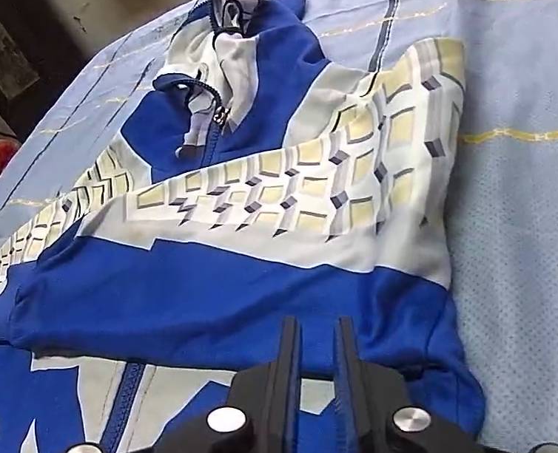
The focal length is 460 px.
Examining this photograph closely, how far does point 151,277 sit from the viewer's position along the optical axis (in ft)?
0.80

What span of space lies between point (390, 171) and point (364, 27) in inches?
7.99

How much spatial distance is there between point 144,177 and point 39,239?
136 millimetres

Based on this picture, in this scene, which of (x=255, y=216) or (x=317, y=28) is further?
(x=317, y=28)

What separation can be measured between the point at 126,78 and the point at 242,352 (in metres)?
0.49

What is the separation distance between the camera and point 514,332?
0.459 feet

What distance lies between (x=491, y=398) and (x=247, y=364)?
0.10 m

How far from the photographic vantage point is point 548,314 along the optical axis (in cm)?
13.7

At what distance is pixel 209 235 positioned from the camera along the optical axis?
0.24 meters

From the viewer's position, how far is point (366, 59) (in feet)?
0.99

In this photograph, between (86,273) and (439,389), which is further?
(86,273)

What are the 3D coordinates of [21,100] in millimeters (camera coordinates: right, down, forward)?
(-1184, -566, 1791)

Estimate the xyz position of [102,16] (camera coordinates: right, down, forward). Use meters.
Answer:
(-0.711, -0.823, 1.581)

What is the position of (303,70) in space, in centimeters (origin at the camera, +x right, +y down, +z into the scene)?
(1.5, -10.3, 29.0)

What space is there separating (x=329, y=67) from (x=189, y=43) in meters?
0.25

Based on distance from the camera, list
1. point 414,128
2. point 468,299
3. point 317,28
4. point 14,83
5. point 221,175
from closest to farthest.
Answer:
point 468,299 < point 414,128 < point 221,175 < point 317,28 < point 14,83

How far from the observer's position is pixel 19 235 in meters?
0.41

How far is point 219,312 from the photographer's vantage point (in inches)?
7.96

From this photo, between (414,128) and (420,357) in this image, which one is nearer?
(420,357)

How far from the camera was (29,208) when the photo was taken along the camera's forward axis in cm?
45.0

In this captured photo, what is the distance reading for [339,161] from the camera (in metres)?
0.24

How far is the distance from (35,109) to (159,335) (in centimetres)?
198.9

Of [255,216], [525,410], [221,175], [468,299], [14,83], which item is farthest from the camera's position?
[14,83]
